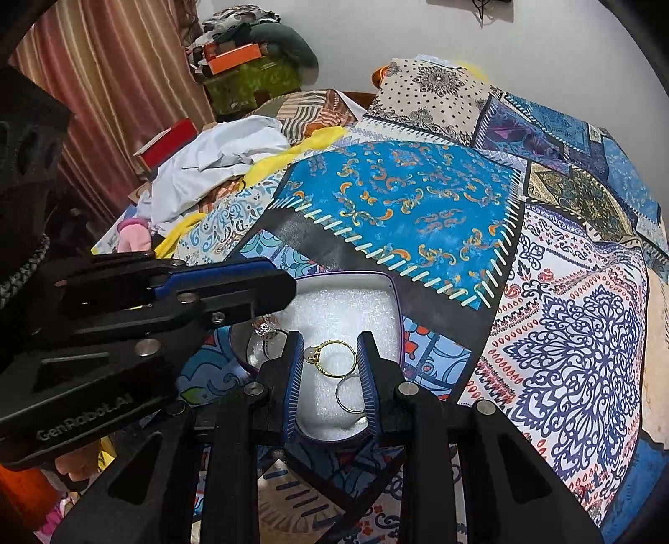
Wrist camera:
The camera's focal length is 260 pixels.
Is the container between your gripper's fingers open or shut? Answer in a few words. It is open
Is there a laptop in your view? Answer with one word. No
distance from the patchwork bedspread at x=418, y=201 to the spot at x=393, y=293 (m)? roughly 0.114 m
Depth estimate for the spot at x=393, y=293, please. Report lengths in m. Approximately 0.143 m.
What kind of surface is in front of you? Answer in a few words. A patterned patchwork bedspread
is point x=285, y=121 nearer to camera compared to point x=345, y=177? No.
